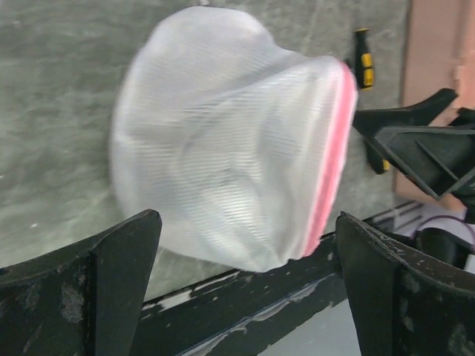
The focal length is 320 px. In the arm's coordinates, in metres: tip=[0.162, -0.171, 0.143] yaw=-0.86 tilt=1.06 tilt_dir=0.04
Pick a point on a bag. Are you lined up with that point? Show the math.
Bag: at (235, 109)
Spot straight below the gripper: (161, 196)
Offset right in the picture ~ 0.036 m
Offset up in the picture ~ 0.054 m
Picture right, in the arm's axes = (cos(yaw), sin(yaw)) = (cos(-0.86), sin(-0.86)) = (0.652, -0.758)
Picture up, in the arm's axes = (-sin(yaw), cos(yaw)) = (0.758, 0.652)
Move = offset right * picture right + offset up * picture up = 0.036 * (0.652, -0.758) + 0.054 * (0.758, 0.652) = (0.064, 0.008) m
New position = tip + move = (0.162, -0.171) + (0.064, 0.008) = (0.226, -0.163) m
Distance to move = sqrt(0.064**2 + 0.008**2) = 0.064 m
Lined up (within 0.02 m)? 0.064 >= 0.02, so no
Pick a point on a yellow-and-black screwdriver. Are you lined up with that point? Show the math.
Yellow-and-black screwdriver: at (364, 62)
Spot straight below the gripper: (161, 196)
Offset right in the picture ~ 0.343 m
Offset up in the picture ~ 0.143 m
Picture right, in the arm's axes = (cos(yaw), sin(yaw)) = (cos(-0.86), sin(-0.86)) = (0.652, -0.758)
Picture up, in the arm's axes = (-sin(yaw), cos(yaw)) = (0.758, 0.652)
Move = offset right * picture right + offset up * picture up = 0.343 * (0.652, -0.758) + 0.143 * (0.758, 0.652) = (0.332, -0.167) m
New position = tip + move = (0.162, -0.171) + (0.332, -0.167) = (0.494, -0.338) m
Distance to move = sqrt(0.332**2 + (-0.167)**2) = 0.372 m
Lined up (within 0.02 m)? 0.372 >= 0.02, so no
